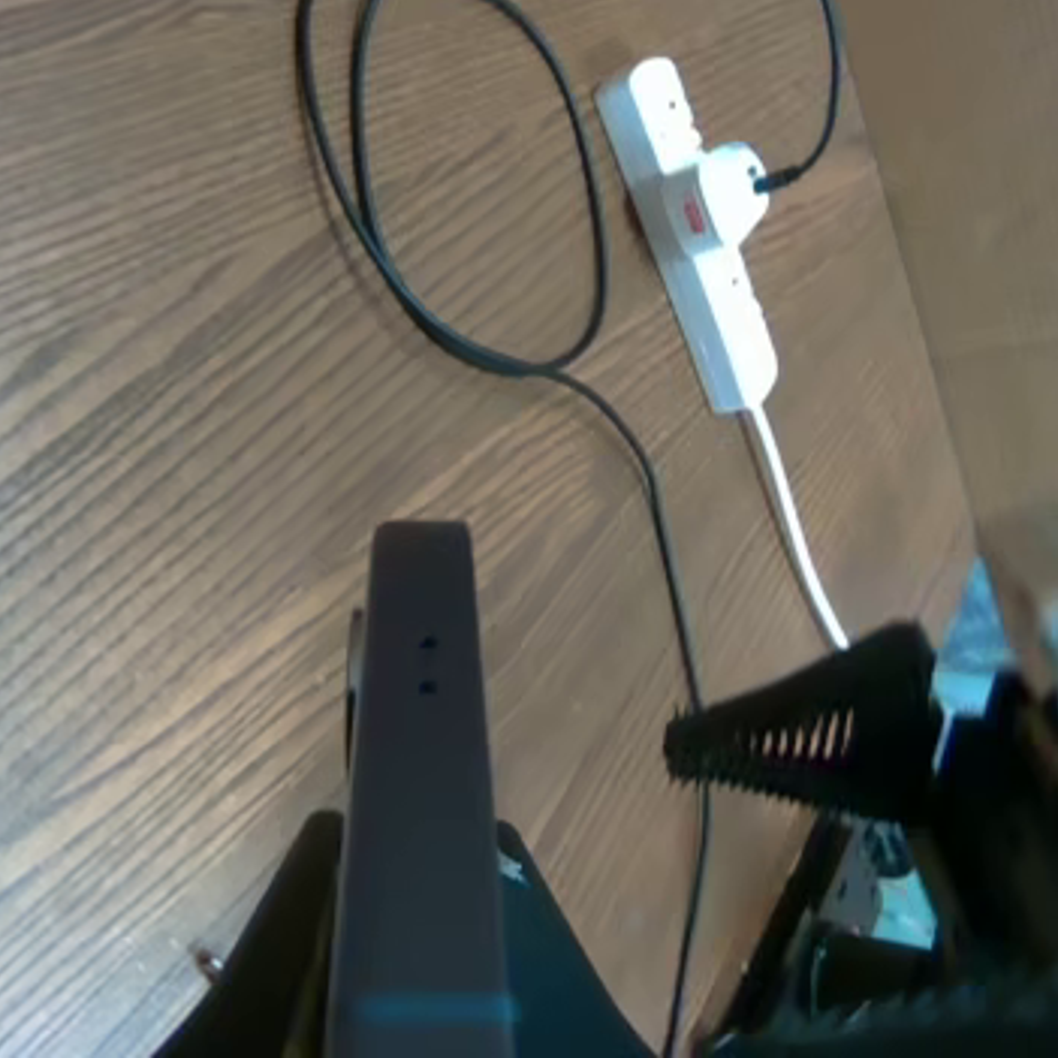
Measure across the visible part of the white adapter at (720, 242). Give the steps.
Actual span ≈ 20.2 cm
Opposite edges: (650, 62), (774, 382)
Span in pixels = √((774 - 650)² + (382 - 62)²) = 343 px
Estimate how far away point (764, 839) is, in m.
0.605
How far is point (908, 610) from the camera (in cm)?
81.0
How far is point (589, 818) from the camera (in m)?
0.486
